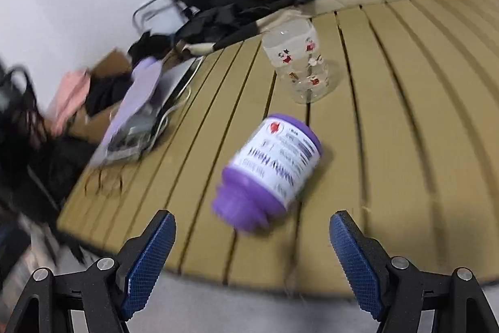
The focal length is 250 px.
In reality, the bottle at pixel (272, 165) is 0.059 meters wide.
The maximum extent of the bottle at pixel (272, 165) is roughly 0.101 meters.
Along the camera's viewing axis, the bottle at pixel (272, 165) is 0.188 meters out.
